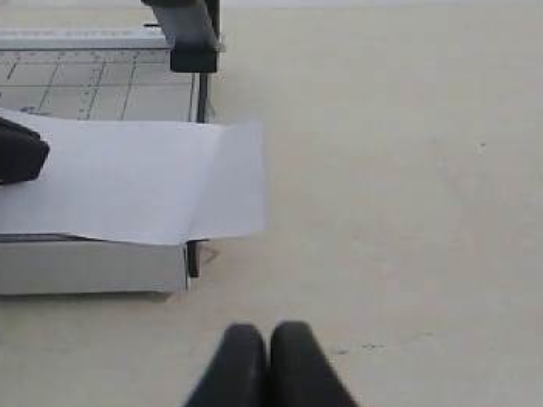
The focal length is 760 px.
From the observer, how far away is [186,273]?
0.37 metres

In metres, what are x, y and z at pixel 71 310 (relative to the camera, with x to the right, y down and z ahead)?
(-0.098, 0.052, 0.379)

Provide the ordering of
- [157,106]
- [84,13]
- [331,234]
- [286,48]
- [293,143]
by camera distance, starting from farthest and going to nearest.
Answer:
[84,13] > [286,48] > [293,143] > [157,106] > [331,234]

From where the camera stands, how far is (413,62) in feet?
1.92

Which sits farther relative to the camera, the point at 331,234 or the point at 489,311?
the point at 331,234

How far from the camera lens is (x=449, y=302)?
1.264 feet

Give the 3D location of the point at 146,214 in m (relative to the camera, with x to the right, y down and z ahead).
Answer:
(-0.062, 0.005, 0.375)

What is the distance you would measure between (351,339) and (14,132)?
191 millimetres

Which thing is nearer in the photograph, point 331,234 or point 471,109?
point 331,234

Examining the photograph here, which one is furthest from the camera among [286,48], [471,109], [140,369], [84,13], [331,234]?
[84,13]

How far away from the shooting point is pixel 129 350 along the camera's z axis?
360mm

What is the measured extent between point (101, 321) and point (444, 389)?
163mm

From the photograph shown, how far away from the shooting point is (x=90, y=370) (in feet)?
1.15

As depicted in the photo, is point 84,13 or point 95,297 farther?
point 84,13

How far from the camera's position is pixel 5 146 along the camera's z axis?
366 mm

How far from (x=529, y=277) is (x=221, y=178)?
16.7cm

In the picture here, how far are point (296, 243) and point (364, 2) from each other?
0.32 meters

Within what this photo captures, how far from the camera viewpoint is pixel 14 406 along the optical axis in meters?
0.34

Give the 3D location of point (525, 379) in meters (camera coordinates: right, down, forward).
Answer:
(0.113, 0.078, 0.349)

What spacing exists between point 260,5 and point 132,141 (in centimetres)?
28.8

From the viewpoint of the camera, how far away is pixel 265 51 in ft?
1.96

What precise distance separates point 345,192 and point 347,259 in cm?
5.9

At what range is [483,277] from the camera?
399 mm
